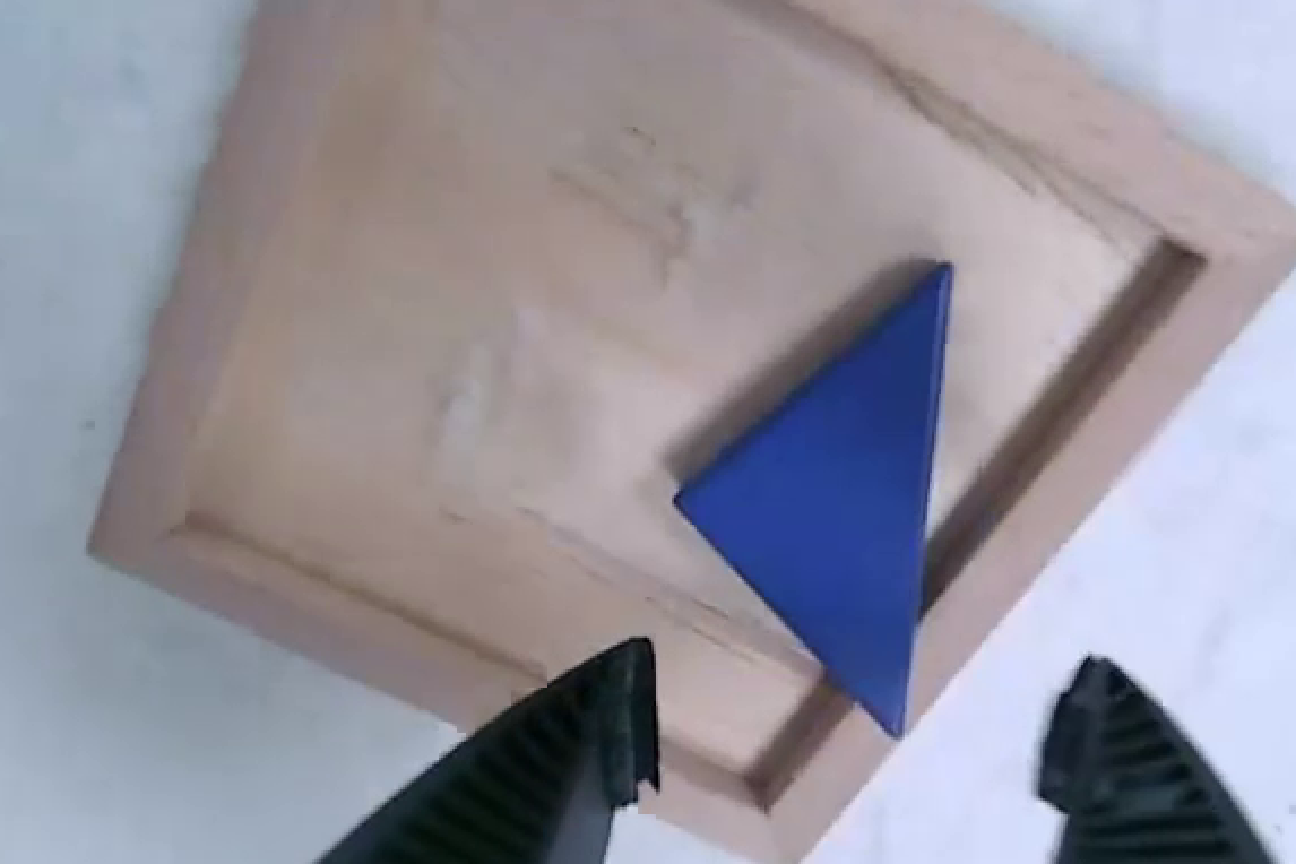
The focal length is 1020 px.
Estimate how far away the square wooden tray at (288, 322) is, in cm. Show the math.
Physical size ≈ 12.4 cm
Opposite edges: (219, 131), (1076, 526)
Size in pixels = √((1076 − 219)² + (526 − 131)²) = 944 px
Depth = focal length × physical size ÷ size in pixels = 1020 × 12.4 ÷ 944 = 13.4 cm
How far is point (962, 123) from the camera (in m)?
0.12
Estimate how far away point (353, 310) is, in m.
0.14
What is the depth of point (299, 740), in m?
0.17
